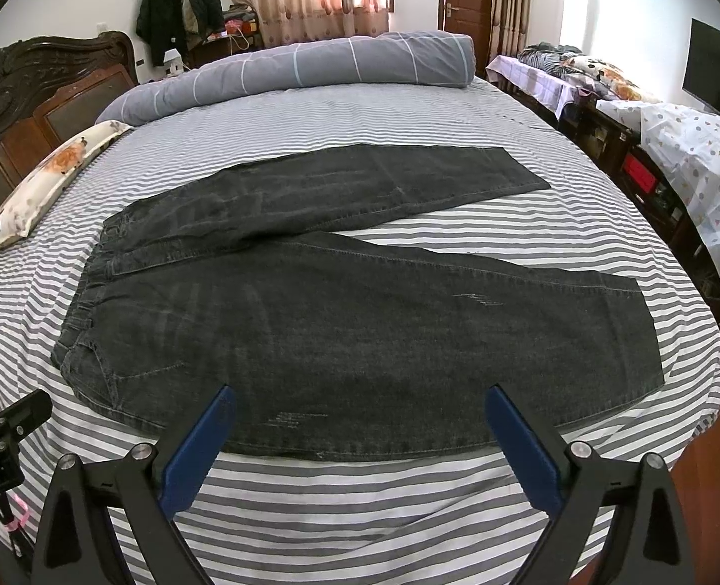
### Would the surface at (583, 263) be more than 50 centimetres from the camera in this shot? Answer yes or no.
no

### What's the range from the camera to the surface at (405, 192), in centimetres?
43 centimetres

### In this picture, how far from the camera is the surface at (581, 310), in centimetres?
29 centimetres

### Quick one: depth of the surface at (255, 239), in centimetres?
36 centimetres

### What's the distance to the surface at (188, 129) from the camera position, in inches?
28 inches

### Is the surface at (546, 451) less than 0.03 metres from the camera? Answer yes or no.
no

